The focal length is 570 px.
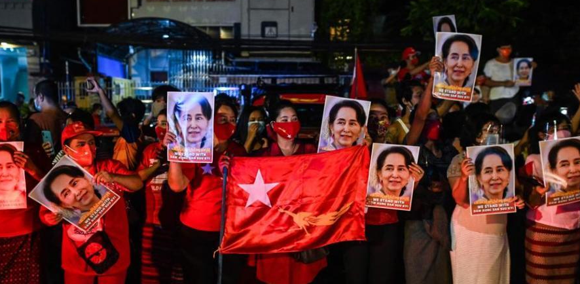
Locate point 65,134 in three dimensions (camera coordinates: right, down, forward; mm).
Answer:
(-1626, -55, 4140)

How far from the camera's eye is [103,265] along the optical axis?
4.13 meters

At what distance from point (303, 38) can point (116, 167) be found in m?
19.0

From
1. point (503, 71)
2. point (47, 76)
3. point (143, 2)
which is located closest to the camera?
point (503, 71)

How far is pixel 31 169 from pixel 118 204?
2.36 feet

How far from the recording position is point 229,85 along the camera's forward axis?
1578cm

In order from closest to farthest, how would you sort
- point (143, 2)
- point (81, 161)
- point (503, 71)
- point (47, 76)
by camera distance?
point (81, 161), point (503, 71), point (47, 76), point (143, 2)

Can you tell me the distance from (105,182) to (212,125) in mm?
868

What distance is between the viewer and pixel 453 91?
4.64 meters

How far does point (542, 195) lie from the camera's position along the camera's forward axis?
4381mm

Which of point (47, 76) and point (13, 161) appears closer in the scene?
point (13, 161)

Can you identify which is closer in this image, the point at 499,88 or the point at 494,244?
the point at 494,244

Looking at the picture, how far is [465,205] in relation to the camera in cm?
436

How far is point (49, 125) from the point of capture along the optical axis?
601 centimetres

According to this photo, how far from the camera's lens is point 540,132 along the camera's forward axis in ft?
15.7

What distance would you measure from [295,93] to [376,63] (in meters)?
10.7

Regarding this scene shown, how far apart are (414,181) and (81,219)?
247 cm

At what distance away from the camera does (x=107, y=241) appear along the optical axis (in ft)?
13.7

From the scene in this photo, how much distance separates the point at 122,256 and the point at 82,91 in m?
12.2

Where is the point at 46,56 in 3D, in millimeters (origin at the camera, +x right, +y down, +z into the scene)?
(-7863, -2762, 18463)

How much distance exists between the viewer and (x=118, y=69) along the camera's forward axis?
21.7m

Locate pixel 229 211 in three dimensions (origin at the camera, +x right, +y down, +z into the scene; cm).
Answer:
(-48, 55, 449)

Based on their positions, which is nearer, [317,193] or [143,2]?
[317,193]
